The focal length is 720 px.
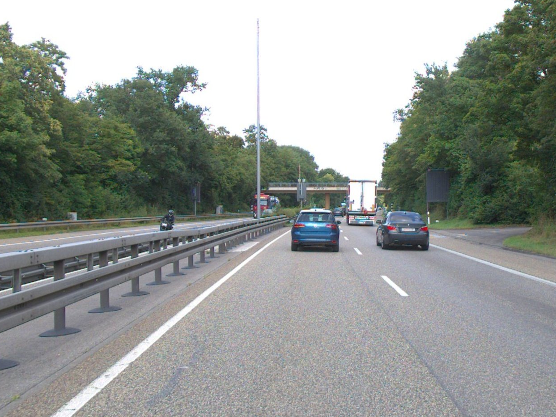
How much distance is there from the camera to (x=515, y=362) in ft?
23.9

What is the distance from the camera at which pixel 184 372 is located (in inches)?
268

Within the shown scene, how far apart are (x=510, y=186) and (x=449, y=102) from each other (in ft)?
42.5

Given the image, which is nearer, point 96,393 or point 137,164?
point 96,393

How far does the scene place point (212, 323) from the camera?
31.7ft

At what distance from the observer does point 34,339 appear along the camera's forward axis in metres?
9.02

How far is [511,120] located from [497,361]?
30.0 m

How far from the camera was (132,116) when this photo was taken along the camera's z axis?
77353mm

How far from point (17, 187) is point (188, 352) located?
4255cm

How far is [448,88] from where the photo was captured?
227 feet

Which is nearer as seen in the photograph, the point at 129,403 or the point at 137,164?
the point at 129,403

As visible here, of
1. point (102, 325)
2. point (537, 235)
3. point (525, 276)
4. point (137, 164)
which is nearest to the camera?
point (102, 325)

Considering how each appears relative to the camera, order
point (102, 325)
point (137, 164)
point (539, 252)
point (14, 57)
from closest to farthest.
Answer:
point (102, 325) < point (539, 252) < point (14, 57) < point (137, 164)

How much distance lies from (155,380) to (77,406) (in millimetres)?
952

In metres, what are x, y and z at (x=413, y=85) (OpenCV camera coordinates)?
(13.50, -11.70, 71.11)

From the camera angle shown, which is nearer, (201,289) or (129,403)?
(129,403)

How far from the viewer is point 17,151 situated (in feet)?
146

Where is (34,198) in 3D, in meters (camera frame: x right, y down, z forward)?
(-16.47, -0.66, 50.23)

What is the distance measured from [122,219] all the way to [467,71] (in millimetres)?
34885

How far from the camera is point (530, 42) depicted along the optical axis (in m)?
25.4

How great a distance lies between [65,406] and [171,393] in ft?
2.75

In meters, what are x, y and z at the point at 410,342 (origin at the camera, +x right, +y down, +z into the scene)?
(1.56, 1.49, 8.39)

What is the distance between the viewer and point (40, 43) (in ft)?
184
